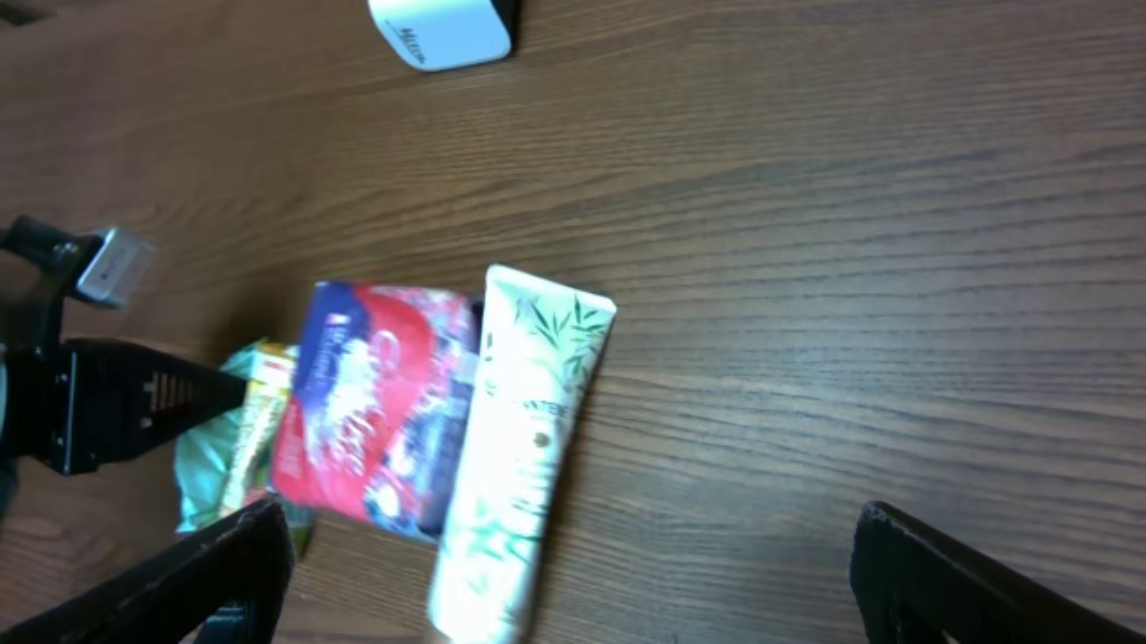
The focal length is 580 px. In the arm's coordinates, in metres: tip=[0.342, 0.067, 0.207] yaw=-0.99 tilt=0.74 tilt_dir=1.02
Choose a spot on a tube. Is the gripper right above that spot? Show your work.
Tube: at (547, 321)
Spot straight below the gripper: (724, 479)
Offset right in the image ≈ -0.082 m
Offset up in the image ≈ 0.080 m
Image right, in the arm's axes = (cos(yaw), sin(yaw)) = (cos(-0.99), sin(-0.99)) = (0.549, -0.836)
Image up, in the arm's axes = (-sin(yaw), cos(yaw)) = (0.836, 0.549)
Move = offset right × image right + offset up × image up = -0.082 × (0.549, -0.836) + 0.080 × (0.836, 0.549) = (0.022, 0.112) m
New position = tip + move = (0.342, 0.067) + (0.022, 0.112) = (0.364, 0.179) m
Length of the move = √(0.022² + 0.112²) = 0.114 m
Lined up (within 0.02 m)? 0.114 ≥ 0.02, so no
